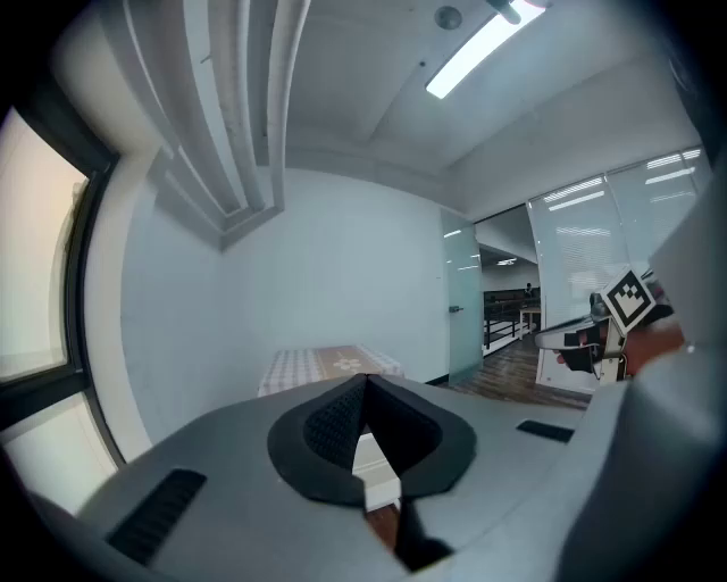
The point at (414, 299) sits 191 cm from the camera.
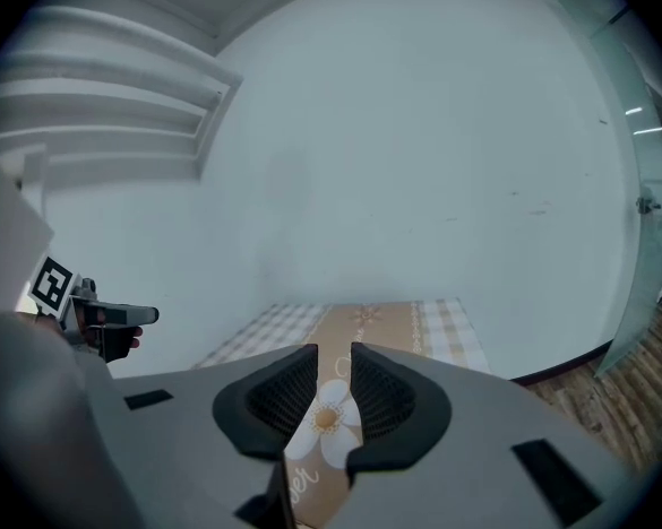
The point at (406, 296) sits 65 cm from the camera.
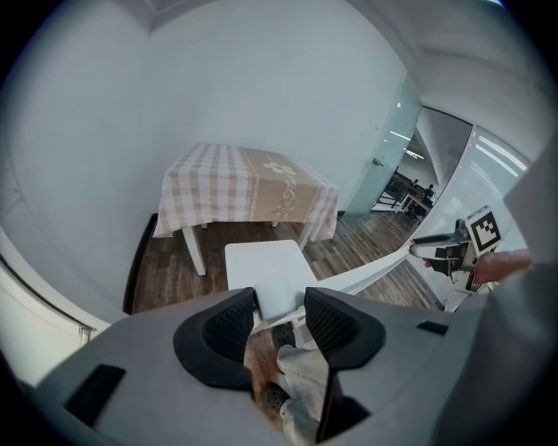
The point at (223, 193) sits 50 cm from the camera.
